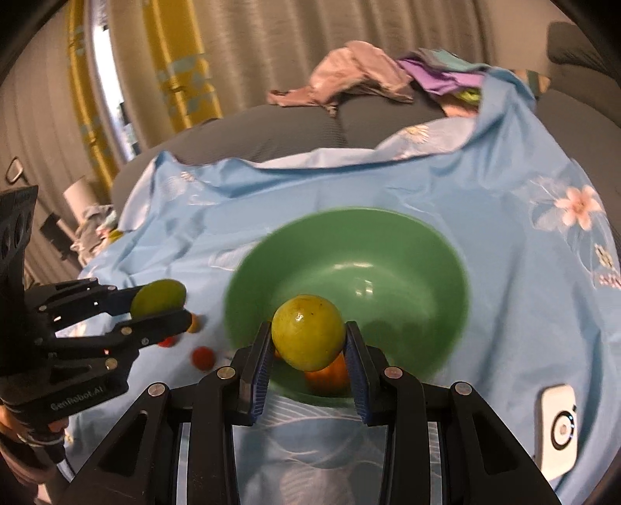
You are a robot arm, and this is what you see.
Which object has the greater depth, the yellow-green fruit seen at [309, 330] or the surface at [202, 141]?
A) the surface at [202, 141] B) the yellow-green fruit seen at [309, 330]
-> A
Which one is more distant from the lens: the surface at [268, 172] or the surface at [234, 369]?
A) the surface at [268, 172] B) the surface at [234, 369]
-> A
Is it the surface at [227, 194] or the surface at [323, 322] that's closer to the camera?
A) the surface at [227, 194] B) the surface at [323, 322]
-> B
Find the distance between the surface at [111, 216] and the camera.
A) 62.9 centimetres B) 34.4 centimetres
-> A
